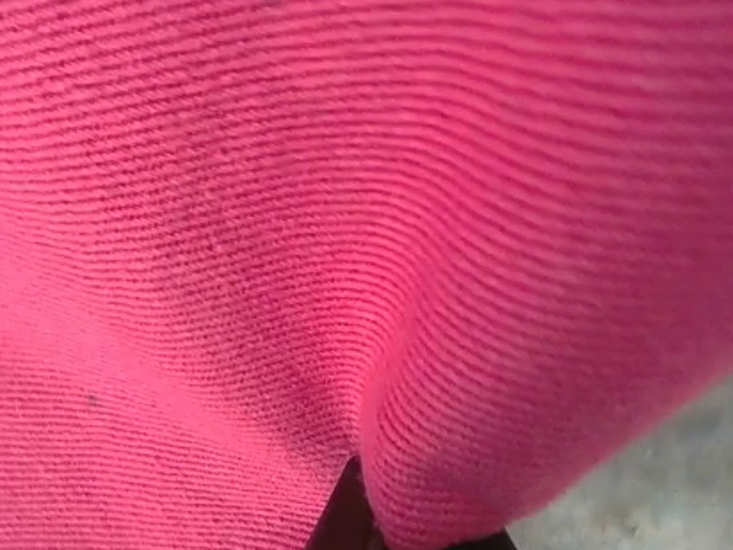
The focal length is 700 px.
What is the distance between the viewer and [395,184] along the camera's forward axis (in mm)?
81

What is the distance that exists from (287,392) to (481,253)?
0.129 feet

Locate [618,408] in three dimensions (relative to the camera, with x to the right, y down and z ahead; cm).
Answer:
(2.8, 1.5, 7.8)

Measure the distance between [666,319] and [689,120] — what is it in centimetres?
2.1

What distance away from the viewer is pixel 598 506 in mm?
90

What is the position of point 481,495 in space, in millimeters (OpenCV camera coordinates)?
(13, 26, 83)

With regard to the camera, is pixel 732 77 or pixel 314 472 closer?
pixel 732 77

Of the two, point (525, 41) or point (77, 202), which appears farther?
point (77, 202)

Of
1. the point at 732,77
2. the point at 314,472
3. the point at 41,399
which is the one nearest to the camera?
the point at 732,77

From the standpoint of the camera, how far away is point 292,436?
0.344 feet

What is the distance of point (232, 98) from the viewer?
0.271ft

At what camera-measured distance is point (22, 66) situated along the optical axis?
90 millimetres

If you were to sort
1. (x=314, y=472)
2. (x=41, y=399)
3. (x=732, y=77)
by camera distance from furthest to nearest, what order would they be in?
(x=41, y=399) → (x=314, y=472) → (x=732, y=77)

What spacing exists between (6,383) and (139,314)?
0.044m

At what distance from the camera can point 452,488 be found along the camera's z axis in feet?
0.262

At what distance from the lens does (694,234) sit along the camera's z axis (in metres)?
0.066

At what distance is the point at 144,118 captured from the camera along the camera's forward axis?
8.7cm

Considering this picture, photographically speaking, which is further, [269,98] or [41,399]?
[41,399]

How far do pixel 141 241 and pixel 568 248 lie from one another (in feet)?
0.189

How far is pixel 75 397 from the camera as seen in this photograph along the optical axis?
0.126m

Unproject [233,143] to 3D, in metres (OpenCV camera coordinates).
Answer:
(-0.016, -0.016, 0.086)

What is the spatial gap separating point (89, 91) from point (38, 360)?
0.193ft

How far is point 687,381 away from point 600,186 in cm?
2.5
